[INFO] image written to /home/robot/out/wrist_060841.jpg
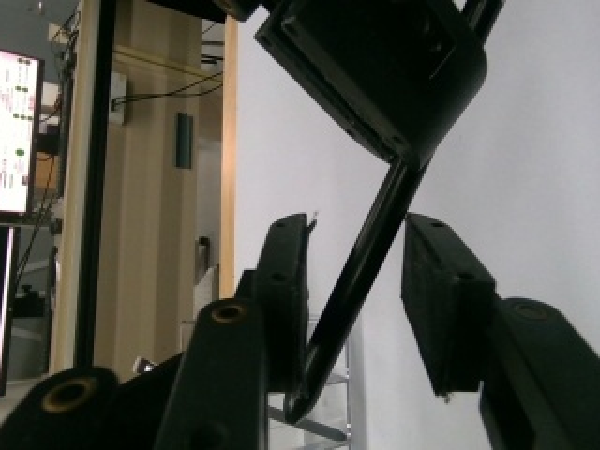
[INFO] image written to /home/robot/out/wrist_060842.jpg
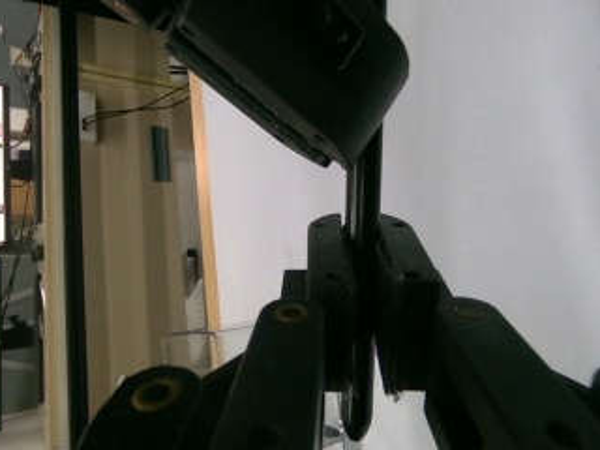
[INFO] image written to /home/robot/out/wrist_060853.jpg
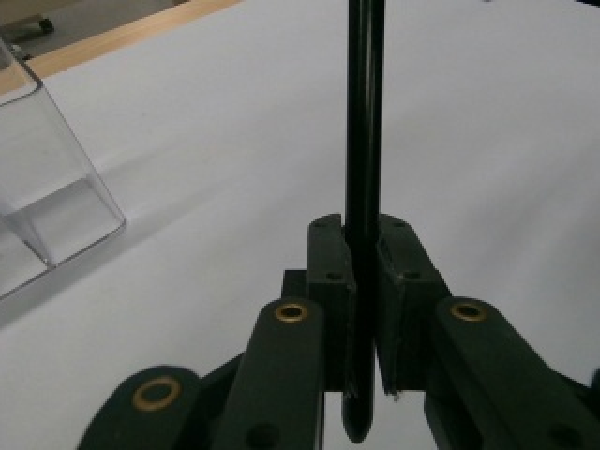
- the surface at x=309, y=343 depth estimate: 6.2 cm
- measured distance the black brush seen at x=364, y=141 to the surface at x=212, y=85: 27.0 cm
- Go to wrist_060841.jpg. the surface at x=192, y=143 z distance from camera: 155.9 cm
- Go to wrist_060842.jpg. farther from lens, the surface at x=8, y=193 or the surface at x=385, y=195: the surface at x=8, y=193
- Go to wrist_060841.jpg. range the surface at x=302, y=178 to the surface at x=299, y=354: 28.3 cm
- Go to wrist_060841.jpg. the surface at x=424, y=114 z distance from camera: 7.2 cm
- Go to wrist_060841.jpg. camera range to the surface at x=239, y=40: 50.3 cm
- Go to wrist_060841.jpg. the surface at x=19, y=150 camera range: 160.1 cm
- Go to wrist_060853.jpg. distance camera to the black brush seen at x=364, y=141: 7.4 cm
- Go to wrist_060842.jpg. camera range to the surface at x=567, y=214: 15.8 cm
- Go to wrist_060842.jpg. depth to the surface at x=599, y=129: 14.8 cm
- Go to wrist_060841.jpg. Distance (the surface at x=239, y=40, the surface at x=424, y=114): 49.0 cm
